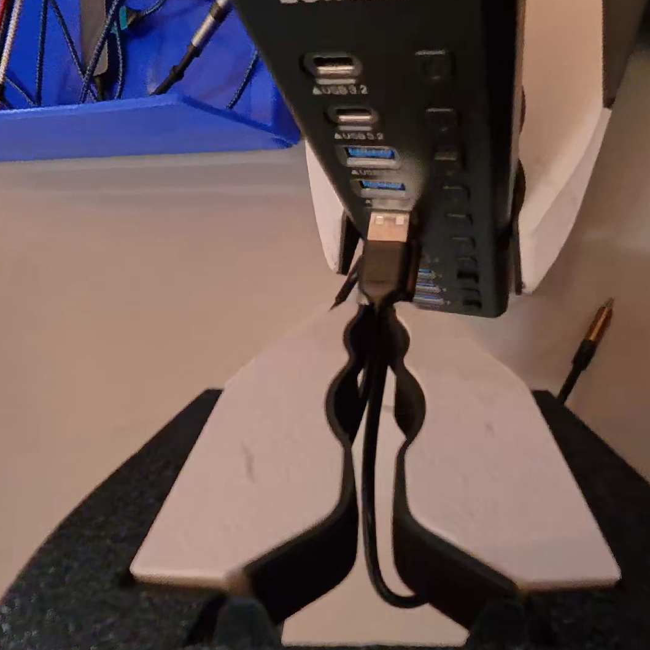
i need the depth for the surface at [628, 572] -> roughly 0.058 m
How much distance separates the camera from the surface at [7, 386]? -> roughly 0.402 m
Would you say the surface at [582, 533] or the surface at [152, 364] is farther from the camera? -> the surface at [152, 364]
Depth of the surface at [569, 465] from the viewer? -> roughly 0.074 m
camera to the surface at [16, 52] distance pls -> roughly 0.382 m
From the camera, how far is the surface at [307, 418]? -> roughly 0.088 m
